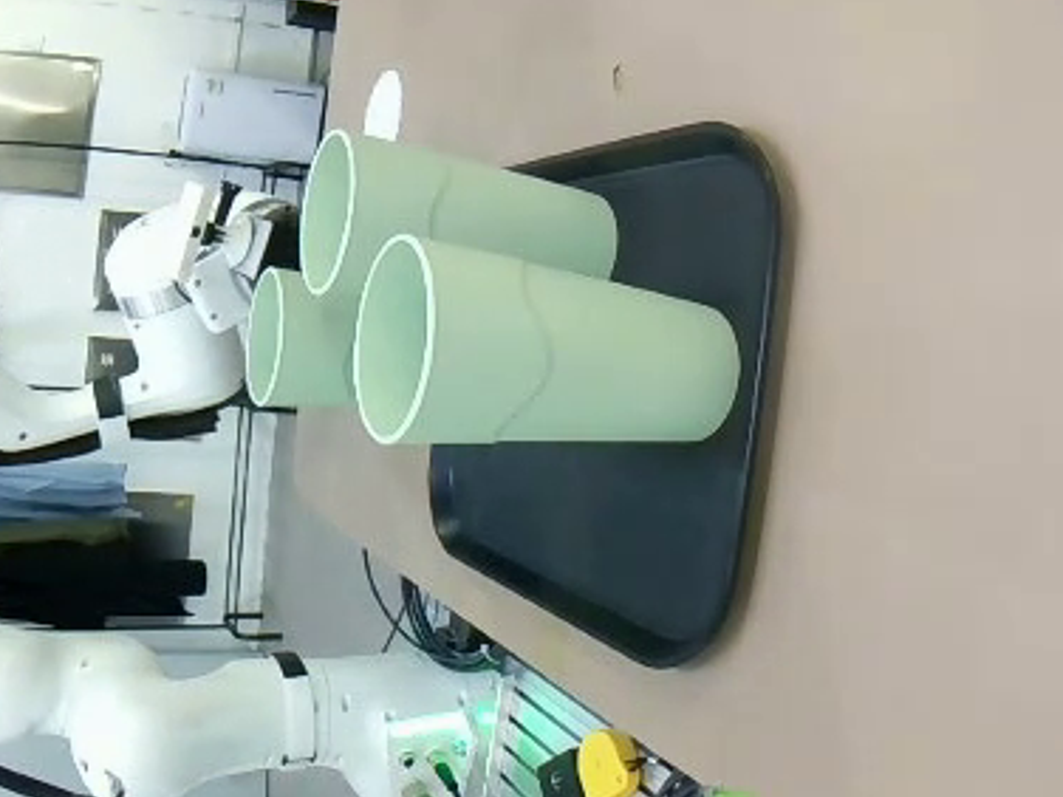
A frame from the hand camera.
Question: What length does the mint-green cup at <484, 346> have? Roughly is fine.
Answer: 17 cm end to end.

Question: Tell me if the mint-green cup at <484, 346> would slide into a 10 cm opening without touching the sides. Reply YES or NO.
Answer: YES.

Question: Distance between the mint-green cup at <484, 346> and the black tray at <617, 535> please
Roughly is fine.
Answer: Roughly 19 cm.

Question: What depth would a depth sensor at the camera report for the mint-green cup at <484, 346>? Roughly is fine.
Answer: 39 cm.

